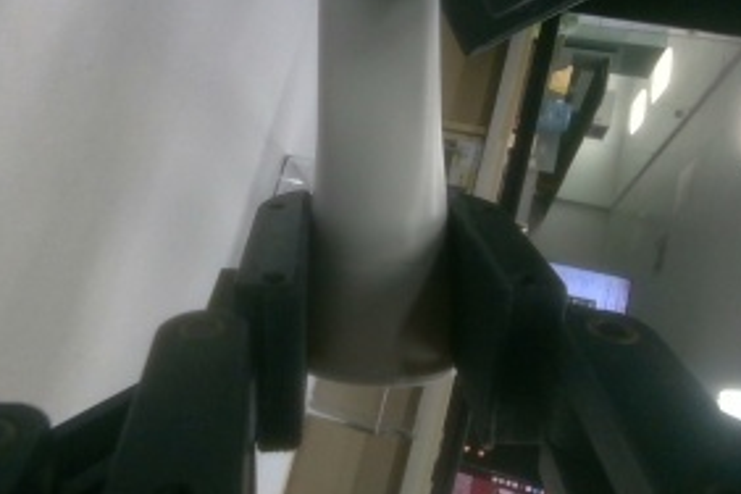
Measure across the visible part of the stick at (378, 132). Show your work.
Physical size ≈ 1.7 cm
Endpoints: (319, 132), (440, 132)
Apparent size = 440 − 319 = 121 px
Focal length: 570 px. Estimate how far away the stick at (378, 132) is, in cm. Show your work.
Distance = focal length × physical size ÷ apparent size = 570 × 1.7 ÷ 121 = 8.0 cm
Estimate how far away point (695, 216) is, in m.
3.376
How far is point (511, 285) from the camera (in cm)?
6.2
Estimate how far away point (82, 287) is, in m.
0.180
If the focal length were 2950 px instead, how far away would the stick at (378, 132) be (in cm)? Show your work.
Distance = focal length × physical size ÷ apparent size = 2950 × 1.7 ÷ 121 = 41.4 cm
